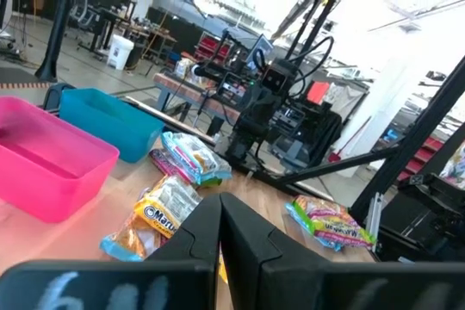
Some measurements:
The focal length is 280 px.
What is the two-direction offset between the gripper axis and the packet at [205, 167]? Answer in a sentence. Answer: The alignment correction needed for the packet at [205, 167] in the gripper's own frame is 0.005 meters right and 0.137 meters down.
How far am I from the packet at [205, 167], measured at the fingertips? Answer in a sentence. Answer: The gap between the jaw tips and the packet at [205, 167] is about 0.403 meters.
